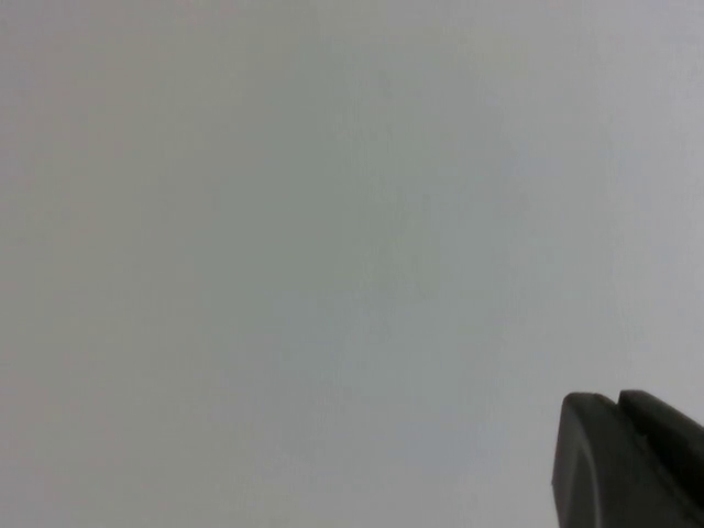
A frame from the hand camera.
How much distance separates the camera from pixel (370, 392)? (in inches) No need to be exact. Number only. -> 21
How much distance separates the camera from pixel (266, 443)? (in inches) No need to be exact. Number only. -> 21
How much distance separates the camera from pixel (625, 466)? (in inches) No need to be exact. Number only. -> 3
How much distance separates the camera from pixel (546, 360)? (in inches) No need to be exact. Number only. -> 21
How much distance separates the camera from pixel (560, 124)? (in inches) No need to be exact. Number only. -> 20
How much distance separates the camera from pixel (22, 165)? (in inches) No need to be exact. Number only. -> 21
